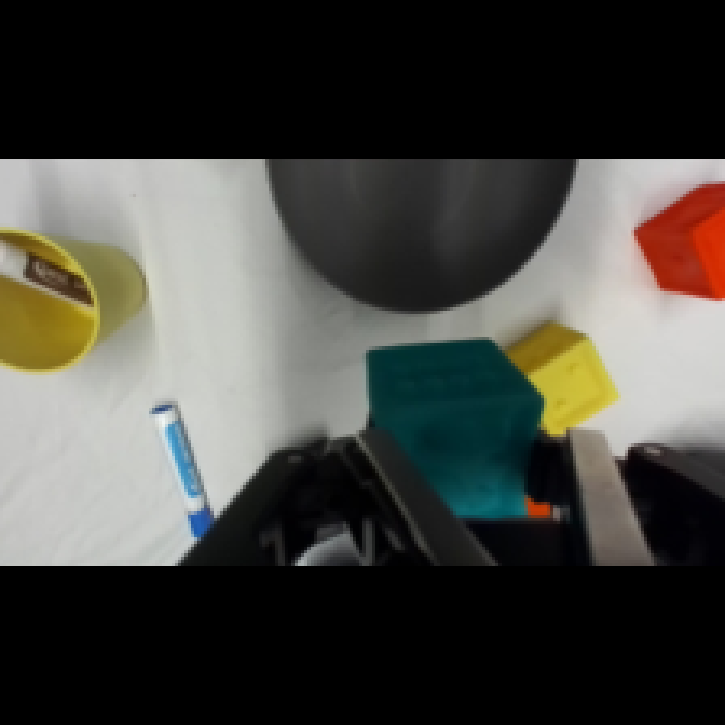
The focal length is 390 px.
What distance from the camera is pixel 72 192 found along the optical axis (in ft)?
0.879

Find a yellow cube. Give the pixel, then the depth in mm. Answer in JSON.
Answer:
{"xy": [564, 377], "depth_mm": 280}

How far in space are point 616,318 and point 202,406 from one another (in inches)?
13.71

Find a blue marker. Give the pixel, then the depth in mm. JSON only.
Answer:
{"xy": [182, 467], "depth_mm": 325}

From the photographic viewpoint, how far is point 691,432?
0.357 metres

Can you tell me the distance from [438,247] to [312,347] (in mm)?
123

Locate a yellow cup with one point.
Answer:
(66, 299)

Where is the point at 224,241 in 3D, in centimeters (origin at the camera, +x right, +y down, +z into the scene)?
(-10.1, -9.2, 28.4)

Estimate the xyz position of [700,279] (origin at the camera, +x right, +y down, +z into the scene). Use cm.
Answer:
(23.2, -6.0, 26.9)

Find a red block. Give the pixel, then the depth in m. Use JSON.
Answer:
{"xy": [687, 241], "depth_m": 0.259}

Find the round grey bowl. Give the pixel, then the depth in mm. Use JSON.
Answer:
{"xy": [422, 228], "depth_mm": 285}

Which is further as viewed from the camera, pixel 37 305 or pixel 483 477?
pixel 37 305

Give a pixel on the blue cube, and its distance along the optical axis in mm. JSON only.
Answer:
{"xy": [451, 415], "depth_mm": 127}

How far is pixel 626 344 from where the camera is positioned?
0.328 meters

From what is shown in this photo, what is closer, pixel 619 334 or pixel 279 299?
pixel 279 299

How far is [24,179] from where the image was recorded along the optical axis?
0.264 meters

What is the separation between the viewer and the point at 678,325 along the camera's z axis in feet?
1.067

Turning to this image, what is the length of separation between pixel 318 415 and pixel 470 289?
163 millimetres

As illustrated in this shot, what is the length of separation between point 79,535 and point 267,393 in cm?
22.3

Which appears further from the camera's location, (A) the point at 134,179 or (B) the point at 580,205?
(B) the point at 580,205

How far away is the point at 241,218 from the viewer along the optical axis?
0.280 m

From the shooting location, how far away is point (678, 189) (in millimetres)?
291

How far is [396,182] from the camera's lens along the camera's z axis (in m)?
0.276
